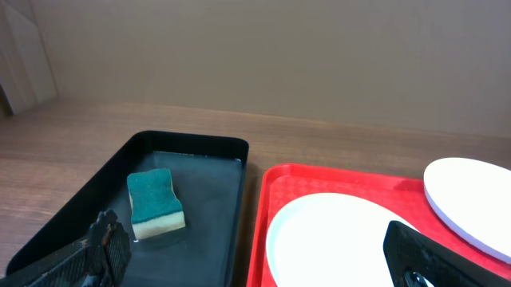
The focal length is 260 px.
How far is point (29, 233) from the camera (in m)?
0.285
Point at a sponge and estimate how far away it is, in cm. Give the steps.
Location: (156, 207)
Endpoints: (132, 207), (176, 198)
Size in the image = sqrt((176 - 132)**2 + (207 - 198)**2) = 45 px
Physical size ~ 4.9 cm
Depth = focal length * physical size / size in the image = 260 * 4.9 / 45 = 28.3 cm
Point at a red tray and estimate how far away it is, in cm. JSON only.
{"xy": [293, 180], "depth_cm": 39.9}
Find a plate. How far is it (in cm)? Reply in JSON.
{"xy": [327, 230], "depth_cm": 31.5}
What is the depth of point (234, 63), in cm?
56.5
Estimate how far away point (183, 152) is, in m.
0.435
